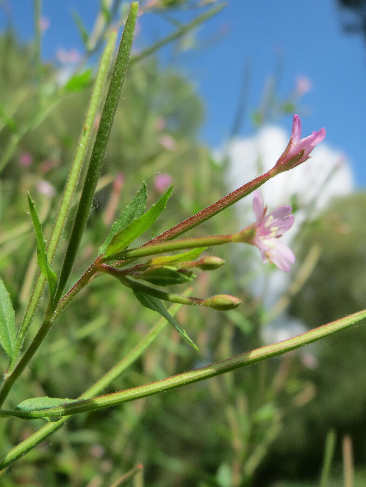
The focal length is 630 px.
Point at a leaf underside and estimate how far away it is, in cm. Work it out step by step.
Position in the image: (163, 312)
Endpoints: (133, 289), (198, 348)
Size in the image = √((198 − 133)² + (348 − 289)²) = 88 px
Physical size ≈ 1.1 cm
Depth = focal length × physical size / size in the image = 630 × 1.1 / 88 = 7.9 cm
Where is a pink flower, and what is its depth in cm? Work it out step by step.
Position in the image: (272, 233)
Endpoints: (258, 191), (282, 270)
Size in the image = √((282 − 258)² + (270 − 191)²) = 83 px
Physical size ≈ 1.0 cm
Depth = focal length × physical size / size in the image = 630 × 1.0 / 83 = 7.6 cm
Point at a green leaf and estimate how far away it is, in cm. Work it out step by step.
Position in the image: (42, 250)
Endpoints: (29, 194), (52, 299)
Size in the image = √((52 − 29)² + (299 − 194)²) = 107 px
Physical size ≈ 1.3 cm
Depth = focal length × physical size / size in the image = 630 × 1.3 / 107 = 7.7 cm
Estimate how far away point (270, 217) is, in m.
0.080
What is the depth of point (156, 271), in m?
0.077
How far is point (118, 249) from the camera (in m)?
0.077
